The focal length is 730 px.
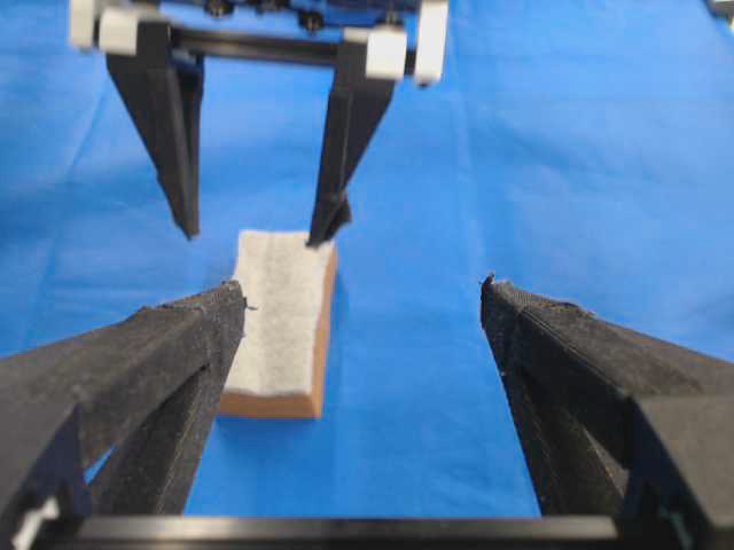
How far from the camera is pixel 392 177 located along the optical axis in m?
0.488

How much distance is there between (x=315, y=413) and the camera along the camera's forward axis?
1.219 feet

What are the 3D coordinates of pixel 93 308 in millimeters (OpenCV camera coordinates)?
(-151, 22, 423)

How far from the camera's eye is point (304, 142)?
508 millimetres

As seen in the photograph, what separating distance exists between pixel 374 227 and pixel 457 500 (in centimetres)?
17.9

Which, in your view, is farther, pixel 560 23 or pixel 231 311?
pixel 560 23

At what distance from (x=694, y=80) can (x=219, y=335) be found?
0.521 metres

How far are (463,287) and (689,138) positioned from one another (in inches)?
8.49

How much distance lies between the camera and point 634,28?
597mm

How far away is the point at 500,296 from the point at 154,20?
0.169 m

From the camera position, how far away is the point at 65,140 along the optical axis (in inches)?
20.11

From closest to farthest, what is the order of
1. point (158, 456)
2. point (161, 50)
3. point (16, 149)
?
point (158, 456)
point (161, 50)
point (16, 149)

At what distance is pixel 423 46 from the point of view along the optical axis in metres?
0.250

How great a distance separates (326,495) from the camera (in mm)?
355

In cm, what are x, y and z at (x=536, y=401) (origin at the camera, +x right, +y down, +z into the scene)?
(3.4, 2.5, 13.7)

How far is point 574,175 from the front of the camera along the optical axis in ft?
1.602

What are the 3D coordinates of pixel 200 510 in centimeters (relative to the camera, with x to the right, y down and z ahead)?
(-7.4, 11.6, 35.1)

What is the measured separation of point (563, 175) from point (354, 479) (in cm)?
25.3

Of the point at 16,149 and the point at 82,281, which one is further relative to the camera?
the point at 16,149

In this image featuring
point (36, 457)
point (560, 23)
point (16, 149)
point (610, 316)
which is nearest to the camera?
point (36, 457)

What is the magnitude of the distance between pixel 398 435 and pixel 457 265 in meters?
0.118

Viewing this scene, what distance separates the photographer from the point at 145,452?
13.2 centimetres

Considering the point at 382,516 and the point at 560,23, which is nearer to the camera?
the point at 382,516
